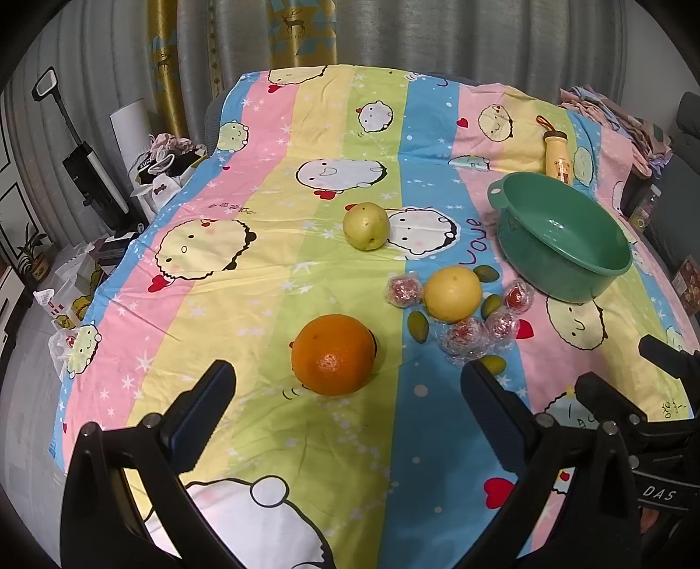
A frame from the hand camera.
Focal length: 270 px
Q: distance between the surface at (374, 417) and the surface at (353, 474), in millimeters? ~48 mm
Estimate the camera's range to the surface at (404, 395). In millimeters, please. ~198 mm
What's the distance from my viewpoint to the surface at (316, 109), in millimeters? ~497 mm
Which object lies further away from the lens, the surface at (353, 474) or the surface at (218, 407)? the surface at (353, 474)
